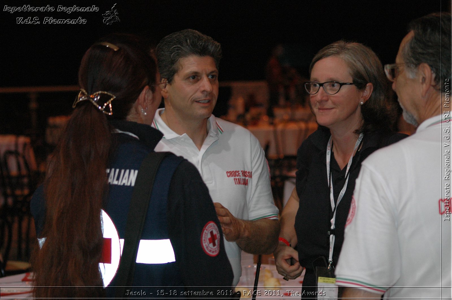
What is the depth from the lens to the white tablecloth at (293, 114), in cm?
967.6
